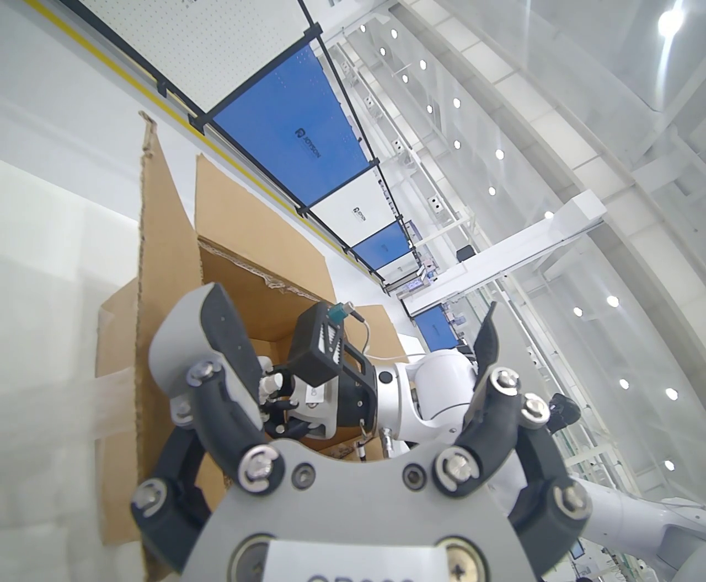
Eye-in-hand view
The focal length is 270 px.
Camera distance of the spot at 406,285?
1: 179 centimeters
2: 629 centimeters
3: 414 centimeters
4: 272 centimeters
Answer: 2
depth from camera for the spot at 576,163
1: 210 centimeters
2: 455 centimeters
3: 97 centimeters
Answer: 2
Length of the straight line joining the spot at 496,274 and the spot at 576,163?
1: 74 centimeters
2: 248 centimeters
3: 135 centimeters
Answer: 2
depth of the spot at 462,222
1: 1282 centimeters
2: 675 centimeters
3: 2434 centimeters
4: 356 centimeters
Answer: 2
